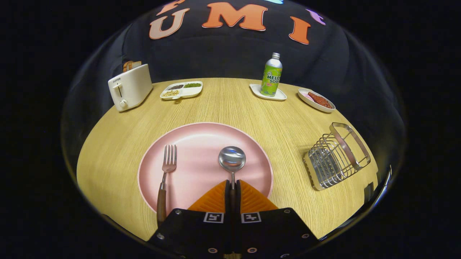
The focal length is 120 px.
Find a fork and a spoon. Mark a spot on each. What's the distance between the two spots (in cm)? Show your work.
Fork: at (168, 166), depth ~ 16.7 cm
Spoon: at (232, 157), depth ~ 17.7 cm
Gap across the image ~ 10.7 cm
Depth gap = 17.7 - 16.7 = 1.0 cm
Total distance = sqrt(gap across the image**2 + depth gap**2) = sqrt(10.7**2 + 1.0**2) = 10.7 cm
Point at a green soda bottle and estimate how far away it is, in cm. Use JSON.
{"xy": [272, 68], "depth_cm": 31.6}
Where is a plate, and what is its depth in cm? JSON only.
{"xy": [200, 139], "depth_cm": 22.2}
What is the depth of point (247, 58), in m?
0.51
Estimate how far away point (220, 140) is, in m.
0.22
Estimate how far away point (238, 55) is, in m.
0.50
